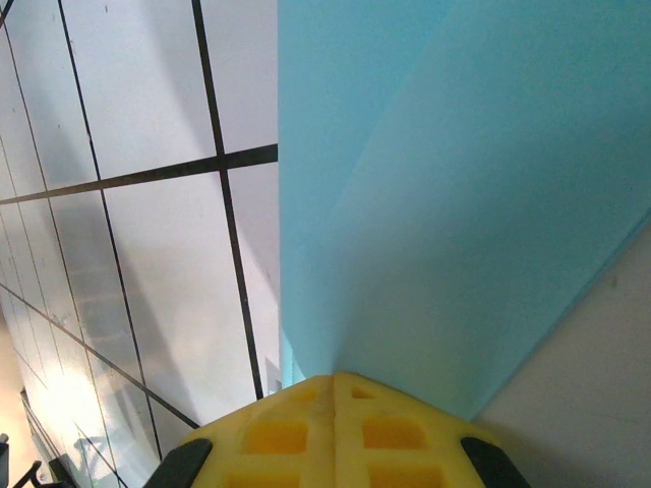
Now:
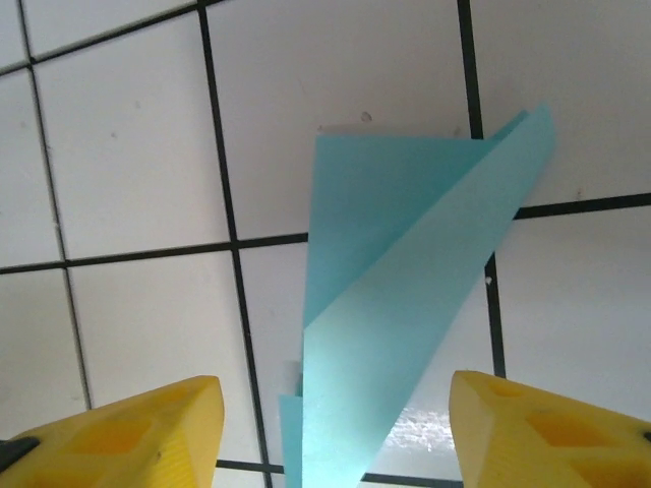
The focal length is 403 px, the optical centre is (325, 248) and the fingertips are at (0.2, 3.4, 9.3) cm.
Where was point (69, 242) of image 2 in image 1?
[99, 159]
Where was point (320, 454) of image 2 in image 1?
out of view
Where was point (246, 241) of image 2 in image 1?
[232, 155]
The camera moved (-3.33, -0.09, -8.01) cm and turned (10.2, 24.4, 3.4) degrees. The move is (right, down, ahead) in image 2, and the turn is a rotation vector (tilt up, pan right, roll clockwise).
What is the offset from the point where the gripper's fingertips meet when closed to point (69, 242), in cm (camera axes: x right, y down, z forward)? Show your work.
Match in image 1: (99, 159)
Lens distortion: small
Corrected for the turn = (99, 159) rotated by (-10.2, -24.4, -3.4) degrees = (-216, 235)
Shift in x = -216 − 69 = -285 px
Pixels from centre = -216 − 325 = -541 px
Depth = (focal length × move right − pixels from centre × move ahead) / shift = (403 × (-3.33) − (-541) × (-8.01)) / (-285) = (-1341.99 − 4333.41) / (-285) = -5675.4 / (-285) = 19.9 cm
Right of the camera ≈ -12.8 cm
Down from the camera ≈ -0.3 cm
From the fingertips = (right, down, depth) − fingertips = (-12.8, -0.3, 19.9) − (0.2, 3.4, 9.3) = (-13.0, -3.7, 10.6) cm
Would closing now pinch that exact spot? no
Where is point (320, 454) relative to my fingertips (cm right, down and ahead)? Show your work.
Match in image 1: out of view, so can't triangulate
Depth ≈ 14.6 cm
Right of the camera = (x − centre x) × depth / focal length = (320 − 325) × 14.6 / 403 = -0.2 cm
Down from the camera = (y − centre y) × depth / focal length = (454 − 248) × 14.6 / 403 = 7.5 cm
From the fingertips = (right, down, depth) − fingertips = (-0.2, 7.5, 14.6) − (0.2, 3.4, 9.3) = (-0.4, 4.1, 5.3) cm
Would closing now pinch that exact spot? no
